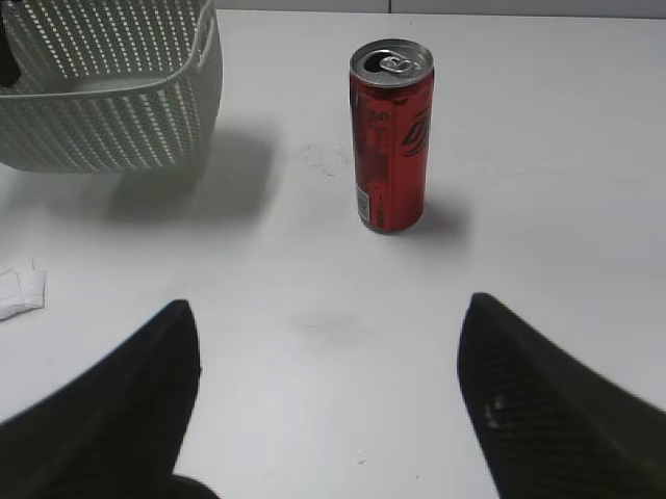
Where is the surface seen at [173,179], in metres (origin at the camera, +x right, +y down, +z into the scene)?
(-0.149, -0.047, 0.471)

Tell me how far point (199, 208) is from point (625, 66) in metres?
0.44

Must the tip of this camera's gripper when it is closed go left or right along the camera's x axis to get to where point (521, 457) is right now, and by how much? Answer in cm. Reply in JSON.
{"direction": "right", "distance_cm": 3.4}

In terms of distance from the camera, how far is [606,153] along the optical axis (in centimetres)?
44.0

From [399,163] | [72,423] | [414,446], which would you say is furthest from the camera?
[399,163]

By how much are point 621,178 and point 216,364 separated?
1.140ft

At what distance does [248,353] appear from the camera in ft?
1.14

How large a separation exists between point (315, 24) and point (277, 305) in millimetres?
410

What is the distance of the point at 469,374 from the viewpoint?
0.374 ft

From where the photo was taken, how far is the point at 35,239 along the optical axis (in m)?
0.44

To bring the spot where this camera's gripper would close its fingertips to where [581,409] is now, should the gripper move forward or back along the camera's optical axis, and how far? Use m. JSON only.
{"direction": "back", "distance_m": 0.046}

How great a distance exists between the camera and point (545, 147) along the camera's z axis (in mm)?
453

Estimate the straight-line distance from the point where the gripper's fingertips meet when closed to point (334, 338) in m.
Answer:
0.23

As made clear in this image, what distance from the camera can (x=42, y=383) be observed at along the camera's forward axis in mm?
345

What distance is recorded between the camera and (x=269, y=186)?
45.3cm

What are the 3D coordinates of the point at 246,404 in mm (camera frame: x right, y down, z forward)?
(-56, 110, 322)

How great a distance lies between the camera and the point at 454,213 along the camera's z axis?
1.349 ft

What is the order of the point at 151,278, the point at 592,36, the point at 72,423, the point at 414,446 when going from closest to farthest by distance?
the point at 72,423 < the point at 414,446 < the point at 151,278 < the point at 592,36

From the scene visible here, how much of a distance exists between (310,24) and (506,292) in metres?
0.44

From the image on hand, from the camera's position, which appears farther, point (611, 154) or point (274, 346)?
point (611, 154)

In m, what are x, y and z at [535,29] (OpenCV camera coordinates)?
(0.225, -0.227, 0.580)

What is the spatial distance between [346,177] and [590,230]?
0.20 m

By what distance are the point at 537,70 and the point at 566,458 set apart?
525 millimetres

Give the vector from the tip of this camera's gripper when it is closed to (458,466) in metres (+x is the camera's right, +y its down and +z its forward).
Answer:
(0.070, 0.106, 0.167)

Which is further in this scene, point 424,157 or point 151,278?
point 151,278

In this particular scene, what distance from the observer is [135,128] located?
35.2 cm

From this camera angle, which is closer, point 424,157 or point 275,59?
point 424,157
